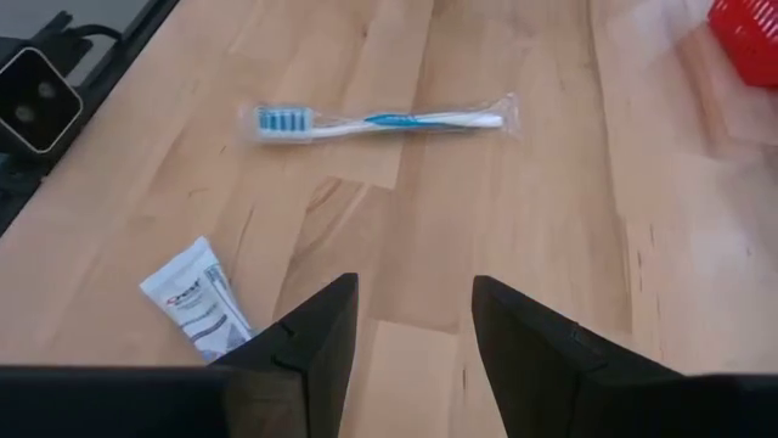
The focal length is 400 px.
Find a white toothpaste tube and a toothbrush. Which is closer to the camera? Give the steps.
White toothpaste tube: pixel (187, 287), depth ≈ 18.2 cm
Toothbrush: pixel (282, 123), depth ≈ 23.4 cm
Comparison: 18.2 < 23.4
Answer: white toothpaste tube
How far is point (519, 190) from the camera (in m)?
0.244
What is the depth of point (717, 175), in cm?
26.5
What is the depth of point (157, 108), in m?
0.250
